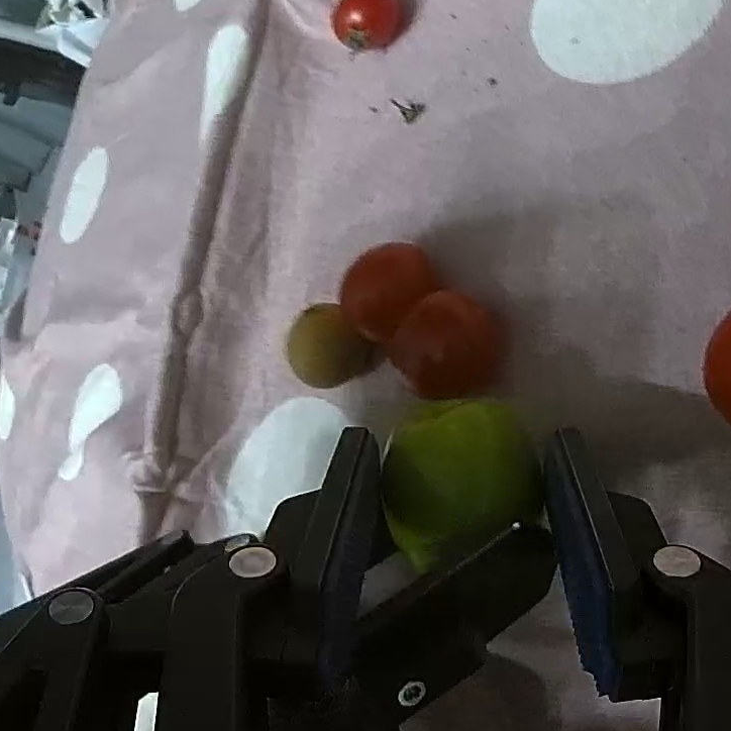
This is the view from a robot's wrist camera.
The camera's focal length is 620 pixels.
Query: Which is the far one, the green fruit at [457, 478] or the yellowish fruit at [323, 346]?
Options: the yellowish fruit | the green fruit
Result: the yellowish fruit
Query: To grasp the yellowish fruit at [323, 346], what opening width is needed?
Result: 2.5 cm
